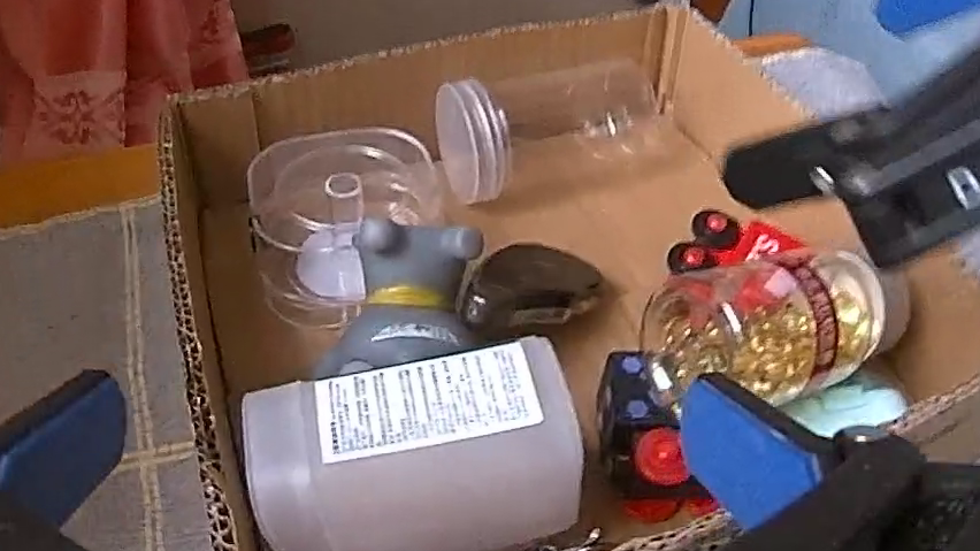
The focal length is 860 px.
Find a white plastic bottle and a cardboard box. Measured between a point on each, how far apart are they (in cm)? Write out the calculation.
White plastic bottle: at (456, 456), depth ≈ 20.0 cm
Cardboard box: at (961, 361), depth ≈ 24.6 cm
Difference across the image ≈ 18.0 cm
Depth difference = 24.6 − 20.0 = 4.6 cm
Total distance = √(difference across the image² + depth difference²) = √(18.0² + 4.6²) = 18.6 cm
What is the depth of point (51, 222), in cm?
39.0
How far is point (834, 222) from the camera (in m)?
0.313
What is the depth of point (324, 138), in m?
0.349
